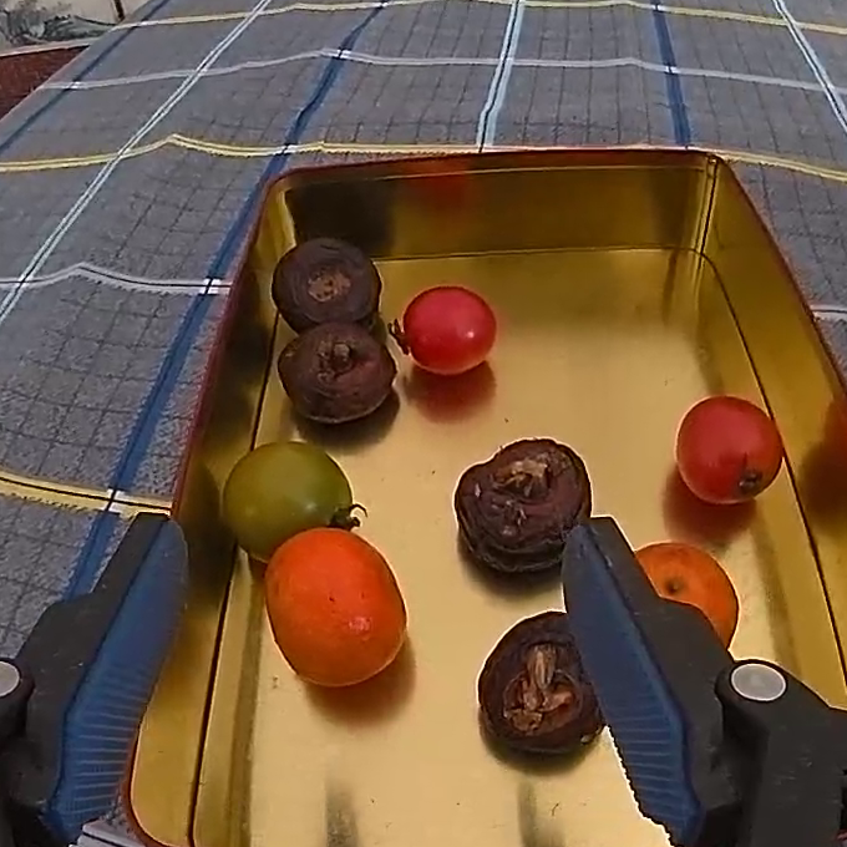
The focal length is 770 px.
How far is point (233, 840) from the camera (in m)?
0.161
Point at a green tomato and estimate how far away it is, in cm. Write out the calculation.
Location: (280, 488)
Edge pixels: (226, 519), (340, 471)
Size in the image = sqrt((340 - 226)**2 + (519 - 471)**2) = 124 px
Actual size ~ 3.5 cm
Distance from the camera = focal length * actual size / size in the image = 770 * 3.5 / 124 = 21.7 cm
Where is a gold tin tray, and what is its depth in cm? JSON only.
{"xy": [640, 287], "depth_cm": 28.7}
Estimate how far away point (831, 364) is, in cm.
18.7
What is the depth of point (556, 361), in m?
0.267
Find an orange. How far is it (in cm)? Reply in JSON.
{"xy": [336, 607], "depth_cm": 17.1}
